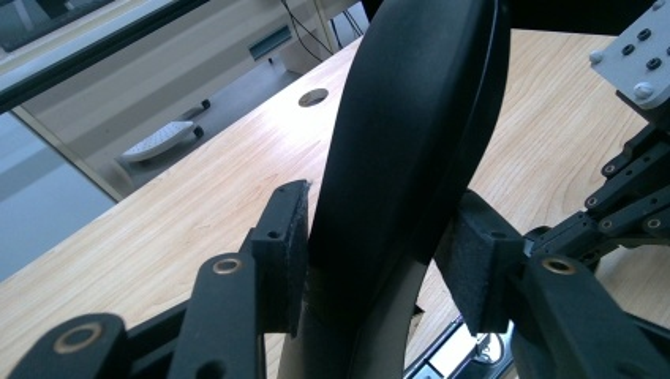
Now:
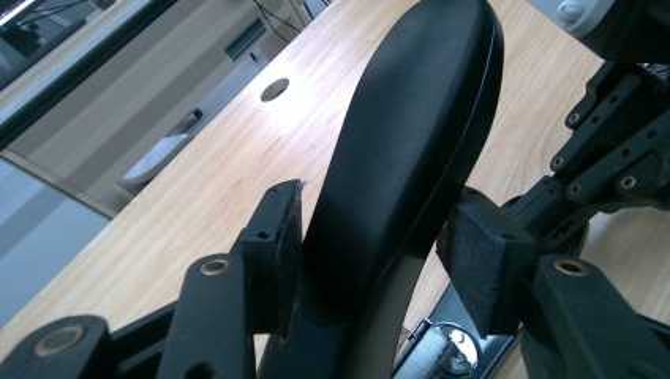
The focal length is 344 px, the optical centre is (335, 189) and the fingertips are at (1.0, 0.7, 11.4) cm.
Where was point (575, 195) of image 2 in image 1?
[606, 228]
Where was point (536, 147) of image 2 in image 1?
[560, 190]
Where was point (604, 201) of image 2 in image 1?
[631, 236]
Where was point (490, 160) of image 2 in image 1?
[518, 194]
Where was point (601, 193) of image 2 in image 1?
[629, 229]
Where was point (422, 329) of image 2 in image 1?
[454, 327]
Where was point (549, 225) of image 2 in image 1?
[577, 251]
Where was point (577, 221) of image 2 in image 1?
[602, 251]
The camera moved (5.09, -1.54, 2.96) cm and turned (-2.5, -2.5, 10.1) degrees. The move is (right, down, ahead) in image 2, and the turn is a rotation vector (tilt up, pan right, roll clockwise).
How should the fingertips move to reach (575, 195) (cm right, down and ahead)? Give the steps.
Match in image 1: (606, 228)
Lens distortion: small
Corrected for the turn = (606, 228) rotated by (2.5, 2.5, -10.1) degrees = (632, 163)
Shift in x = 632 - 575 = 57 px
Pixels from centre = 632 - 335 = 297 px
Depth = (focal length * move right - pixels from centre * move ahead) / shift = (344 * 5.09 - 297 * 2.96) / 57 = (1750.96 - 879.12) / 57 = 871.84 / 57 = 15.3 cm
Right of the camera = (x - centre x) * depth / focal length = (575 - 335) * 15.3 / 344 = 10.7 cm
Down from the camera = (y - centre y) * depth / focal length = (195 - 189) * 15.3 / 344 = 0.3 cm
Offset = (right, down, depth) - fingertips = (10.7, 0.3, 15.3) - (1.0, 0.7, 11.4) = (9.7, -0.4, 3.9) cm
Between the fingers? no
